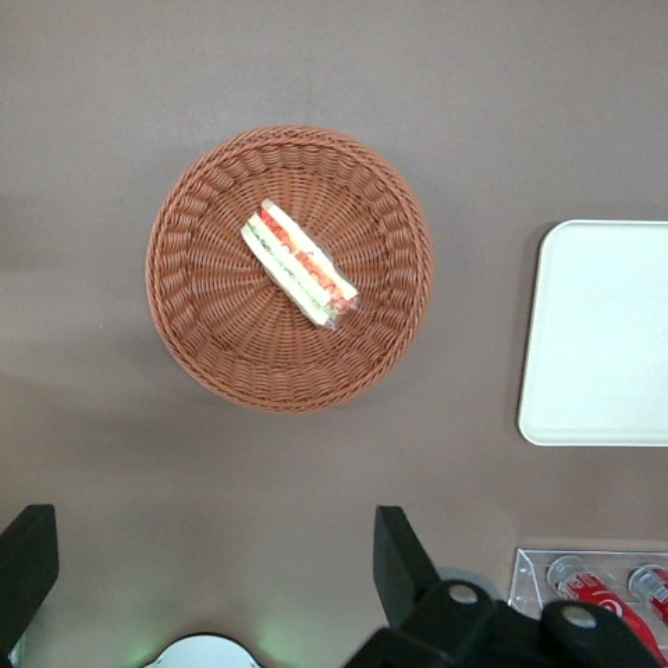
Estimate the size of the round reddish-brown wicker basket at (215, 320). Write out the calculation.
Actual span ≈ 29.3 cm
Edge pixels: (146, 269), (432, 269)
Apparent span = 432 - 146 = 286 px
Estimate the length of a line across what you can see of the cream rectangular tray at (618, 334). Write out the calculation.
Actual span ≈ 27.0 cm
Edge pixels: (608, 446), (610, 221)
Apparent span = √((610 - 608)² + (446 - 221)²) = 225 px
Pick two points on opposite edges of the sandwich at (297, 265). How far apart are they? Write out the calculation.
Actual span ≈ 5.3 cm
Edge pixels: (277, 284), (318, 247)
Apparent span = √((318 - 277)² + (284 - 247)²) = 55 px
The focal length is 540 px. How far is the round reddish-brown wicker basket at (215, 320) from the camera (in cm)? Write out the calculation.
Depth = focal length · actual span / apparent span = 540 · 29.3 / 286 = 55.3 cm
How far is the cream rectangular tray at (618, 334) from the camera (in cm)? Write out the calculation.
Depth = focal length · actual span / apparent span = 540 · 27.0 / 225 = 64.8 cm
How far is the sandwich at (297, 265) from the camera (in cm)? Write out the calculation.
Depth = focal length · actual span / apparent span = 540 · 5.3 / 55 = 52.0 cm
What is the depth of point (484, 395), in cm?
64.4
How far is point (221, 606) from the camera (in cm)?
70.7
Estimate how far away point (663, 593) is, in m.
0.655
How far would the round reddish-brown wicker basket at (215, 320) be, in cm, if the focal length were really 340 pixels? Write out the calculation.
Depth = focal length · actual span / apparent span = 340 · 29.3 / 286 = 34.8 cm
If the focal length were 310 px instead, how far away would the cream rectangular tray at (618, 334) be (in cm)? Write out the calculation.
Depth = focal length · actual span / apparent span = 310 · 27.0 / 225 = 37.2 cm
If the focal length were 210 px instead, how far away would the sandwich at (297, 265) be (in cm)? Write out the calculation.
Depth = focal length · actual span / apparent span = 210 · 5.3 / 55 = 20.2 cm
